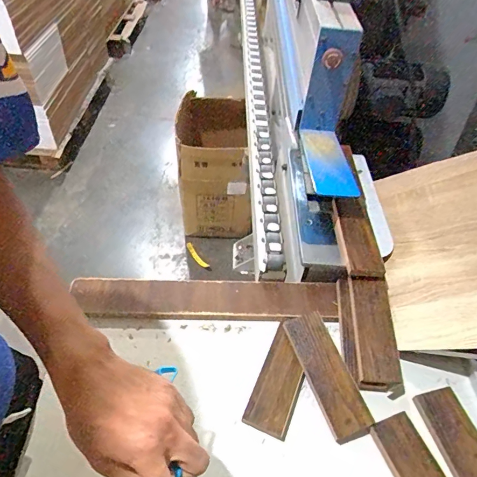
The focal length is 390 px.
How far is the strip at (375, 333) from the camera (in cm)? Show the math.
Opposite edges: (369, 278), (379, 388)
Actual span ≈ 17.5 cm
Span in the image = √((379 - 369)² + (388 - 278)²) = 110 px
Distance = focal length × actual span / span in the image = 390 × 17.5 / 110 = 62.0 cm
